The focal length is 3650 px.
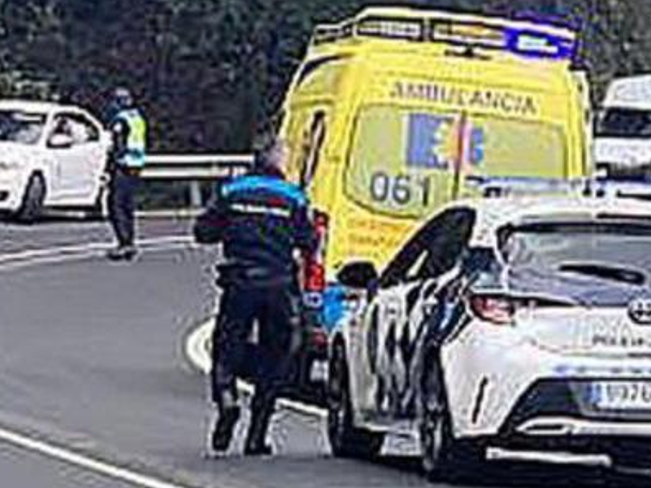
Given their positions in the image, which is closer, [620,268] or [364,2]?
[620,268]

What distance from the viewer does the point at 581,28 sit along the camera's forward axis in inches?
2484

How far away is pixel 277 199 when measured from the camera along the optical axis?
749 inches

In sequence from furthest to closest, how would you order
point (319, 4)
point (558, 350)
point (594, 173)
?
point (319, 4)
point (594, 173)
point (558, 350)

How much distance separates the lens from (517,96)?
2477 centimetres

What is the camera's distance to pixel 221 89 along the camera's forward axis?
5653cm

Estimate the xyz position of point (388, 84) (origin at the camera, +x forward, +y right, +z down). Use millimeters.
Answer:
(24578, 426, -1073)

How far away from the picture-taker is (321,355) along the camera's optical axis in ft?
80.3

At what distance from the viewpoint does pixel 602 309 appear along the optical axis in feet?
57.3

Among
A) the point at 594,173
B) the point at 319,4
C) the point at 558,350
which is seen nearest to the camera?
the point at 558,350

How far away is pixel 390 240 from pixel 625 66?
130 ft

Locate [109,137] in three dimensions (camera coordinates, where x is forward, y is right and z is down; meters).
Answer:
(43.91, -2.60, -1.28)

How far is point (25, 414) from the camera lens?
2160 centimetres

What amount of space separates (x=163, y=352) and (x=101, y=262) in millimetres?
9645

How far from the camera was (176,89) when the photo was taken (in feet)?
187

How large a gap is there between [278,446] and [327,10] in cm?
3547

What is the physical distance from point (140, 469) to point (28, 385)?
6370mm

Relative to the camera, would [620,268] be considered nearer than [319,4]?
Yes

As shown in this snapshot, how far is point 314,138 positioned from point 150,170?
24889mm

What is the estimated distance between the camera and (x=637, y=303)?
17.5m

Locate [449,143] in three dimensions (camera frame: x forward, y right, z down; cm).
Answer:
(2456, 83, -67)

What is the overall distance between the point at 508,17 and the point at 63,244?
1869 cm
